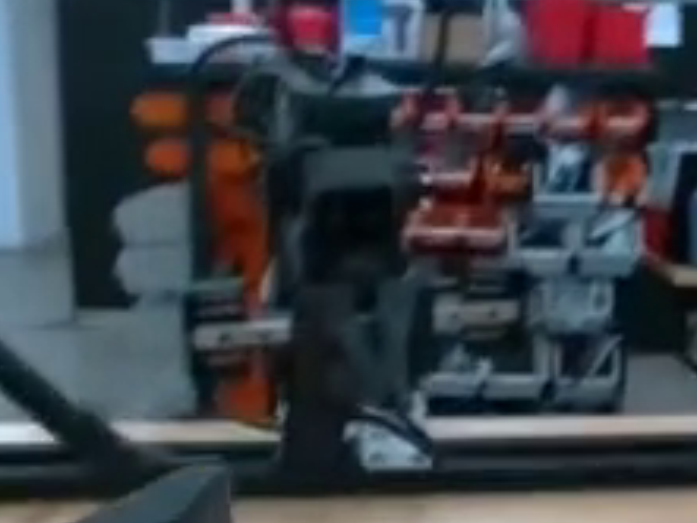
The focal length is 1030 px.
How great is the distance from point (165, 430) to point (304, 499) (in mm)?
156

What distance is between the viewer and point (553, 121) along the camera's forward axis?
2.21 metres

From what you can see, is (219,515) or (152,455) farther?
(152,455)

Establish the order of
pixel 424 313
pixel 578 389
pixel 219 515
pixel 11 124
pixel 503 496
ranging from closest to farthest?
pixel 219 515, pixel 424 313, pixel 503 496, pixel 578 389, pixel 11 124

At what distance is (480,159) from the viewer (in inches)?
89.05

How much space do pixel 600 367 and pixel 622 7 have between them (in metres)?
0.82

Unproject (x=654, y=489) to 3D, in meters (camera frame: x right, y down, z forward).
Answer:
(0.226, 0.169, 0.726)

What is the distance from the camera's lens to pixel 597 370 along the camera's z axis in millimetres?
2362

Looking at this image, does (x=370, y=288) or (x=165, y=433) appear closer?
(x=370, y=288)

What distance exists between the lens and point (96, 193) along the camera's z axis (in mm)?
4243

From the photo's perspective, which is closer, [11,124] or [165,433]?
[165,433]

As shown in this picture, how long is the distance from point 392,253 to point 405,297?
0.116 ft

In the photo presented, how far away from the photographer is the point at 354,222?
53.8 centimetres

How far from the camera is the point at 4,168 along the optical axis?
5.08m

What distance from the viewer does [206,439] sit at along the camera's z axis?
2.605 feet

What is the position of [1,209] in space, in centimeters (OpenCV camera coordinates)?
(-161.0, -23.3, 510.5)

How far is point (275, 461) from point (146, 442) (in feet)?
0.34

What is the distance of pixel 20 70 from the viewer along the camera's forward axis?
198.80 inches

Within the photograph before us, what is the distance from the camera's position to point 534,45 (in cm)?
224.4

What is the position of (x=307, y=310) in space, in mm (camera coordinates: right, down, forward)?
(-19, 25, 516)

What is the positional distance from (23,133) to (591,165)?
348.9 centimetres

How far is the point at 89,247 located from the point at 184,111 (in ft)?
5.69

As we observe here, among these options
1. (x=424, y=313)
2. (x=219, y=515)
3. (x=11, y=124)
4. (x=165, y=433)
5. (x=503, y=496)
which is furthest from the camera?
(x=11, y=124)
